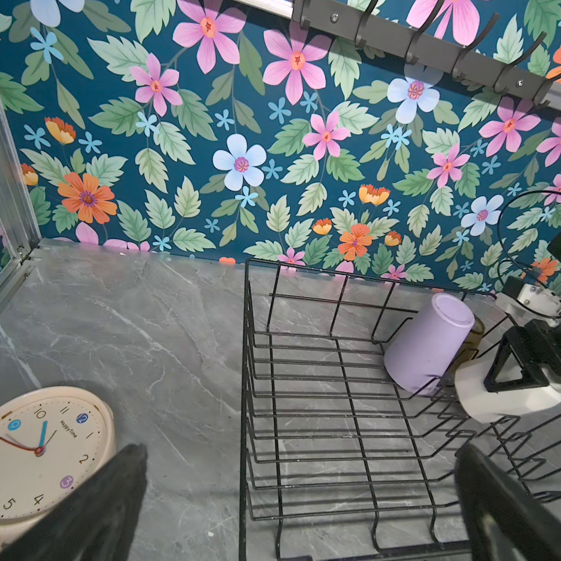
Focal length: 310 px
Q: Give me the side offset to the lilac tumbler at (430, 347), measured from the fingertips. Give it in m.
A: Right: 0.179 m
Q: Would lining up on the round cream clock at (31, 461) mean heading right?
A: Nope
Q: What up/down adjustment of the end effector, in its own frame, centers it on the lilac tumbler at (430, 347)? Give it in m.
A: Down: 0.174 m
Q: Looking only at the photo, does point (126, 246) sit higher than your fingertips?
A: Yep
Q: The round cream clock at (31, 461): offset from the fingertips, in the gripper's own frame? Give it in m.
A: Left: 0.254 m / down: 0.186 m / forward: 0.136 m
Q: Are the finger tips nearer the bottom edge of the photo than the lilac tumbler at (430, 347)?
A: Yep
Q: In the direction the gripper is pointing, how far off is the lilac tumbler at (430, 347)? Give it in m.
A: 0.279 m
